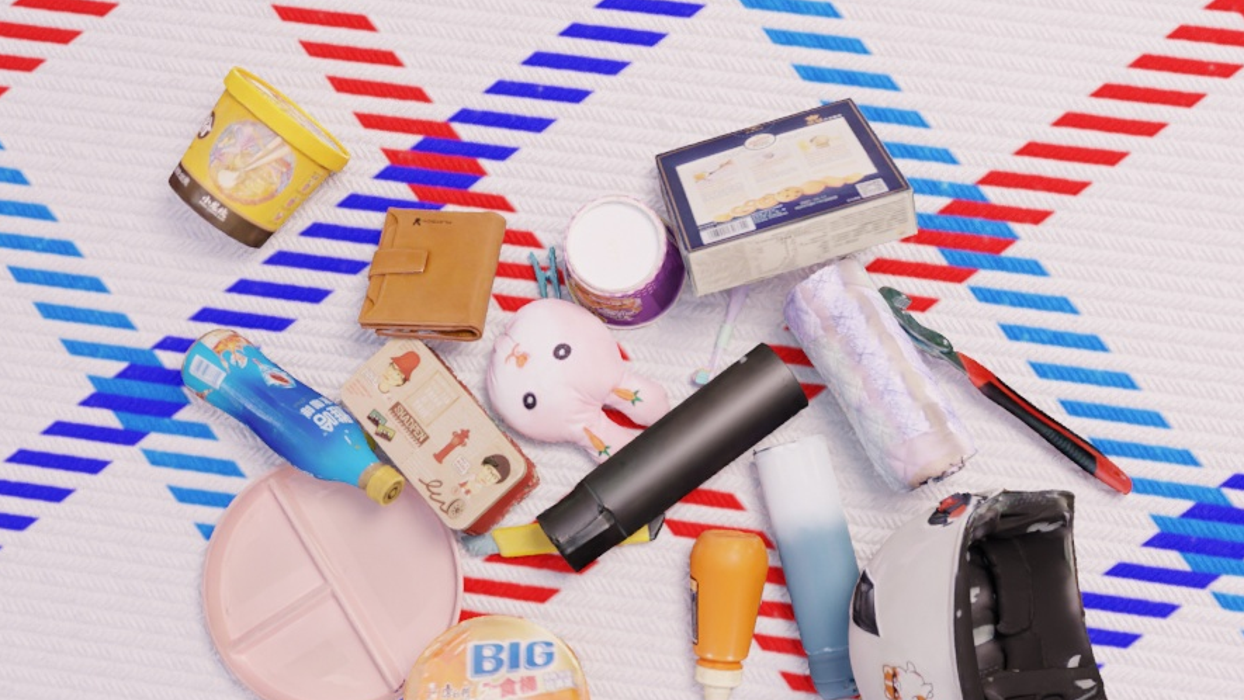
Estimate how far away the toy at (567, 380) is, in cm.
110.7
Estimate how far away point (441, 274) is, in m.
1.087
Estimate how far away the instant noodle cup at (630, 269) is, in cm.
108.8
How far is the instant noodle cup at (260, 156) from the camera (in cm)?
110.3
